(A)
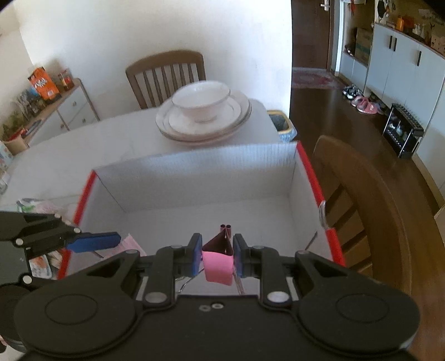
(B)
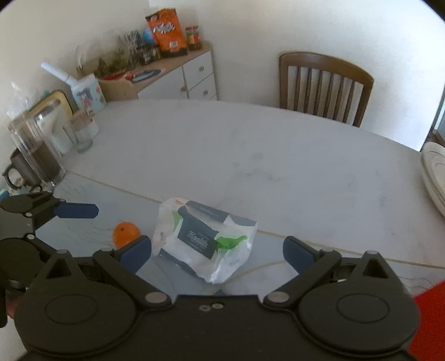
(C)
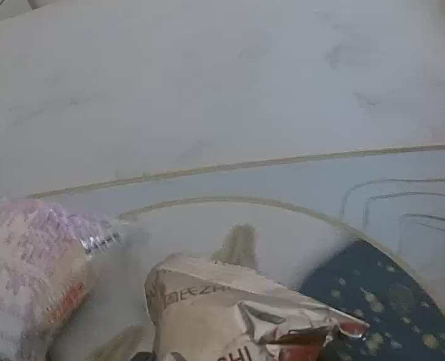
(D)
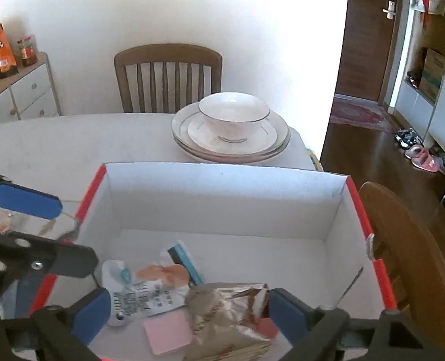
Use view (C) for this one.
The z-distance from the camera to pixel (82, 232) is 0.190 metres.
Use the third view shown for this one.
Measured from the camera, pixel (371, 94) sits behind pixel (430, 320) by 0.099 metres.
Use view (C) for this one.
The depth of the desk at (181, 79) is 0.312 metres.
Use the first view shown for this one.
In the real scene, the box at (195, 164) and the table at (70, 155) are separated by 0.465 metres, point to point.
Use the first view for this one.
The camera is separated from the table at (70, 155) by 0.479 metres.
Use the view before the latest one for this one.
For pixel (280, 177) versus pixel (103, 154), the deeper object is pixel (103, 154).
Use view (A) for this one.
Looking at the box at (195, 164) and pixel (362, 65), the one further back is pixel (362, 65).
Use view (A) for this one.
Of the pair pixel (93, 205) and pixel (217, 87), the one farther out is pixel (217, 87).
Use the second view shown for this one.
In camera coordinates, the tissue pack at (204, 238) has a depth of 0.194 metres.
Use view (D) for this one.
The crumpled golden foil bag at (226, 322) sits 0.227 metres from the camera.
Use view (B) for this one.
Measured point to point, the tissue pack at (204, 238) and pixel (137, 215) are 0.133 metres apart.
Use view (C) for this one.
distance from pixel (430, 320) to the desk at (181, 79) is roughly 0.222 metres
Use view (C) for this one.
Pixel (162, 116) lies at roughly 0.287 metres from the camera.
